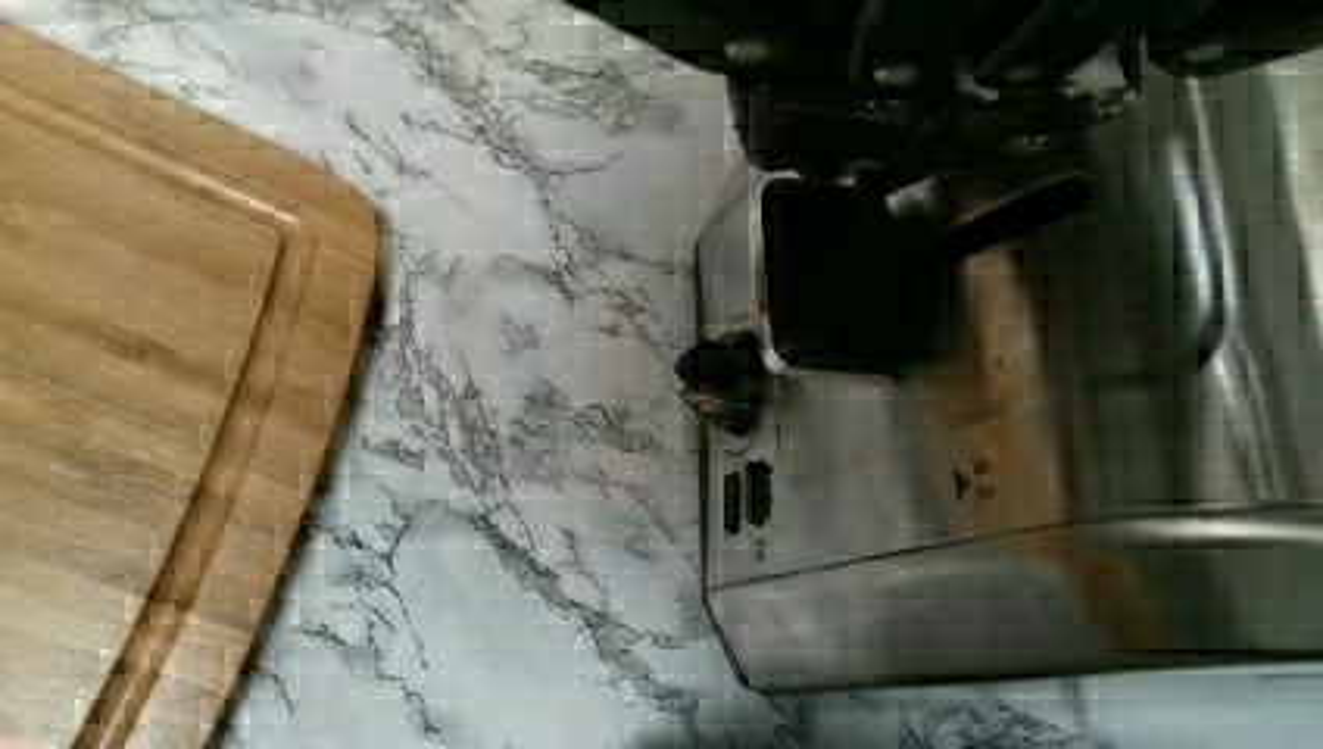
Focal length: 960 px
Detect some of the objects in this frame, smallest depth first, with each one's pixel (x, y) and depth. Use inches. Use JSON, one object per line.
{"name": "stainless steel appliance", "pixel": [1006, 360], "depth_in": 6.5}
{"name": "wooden cutting board", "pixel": [185, 294], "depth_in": 9.9}

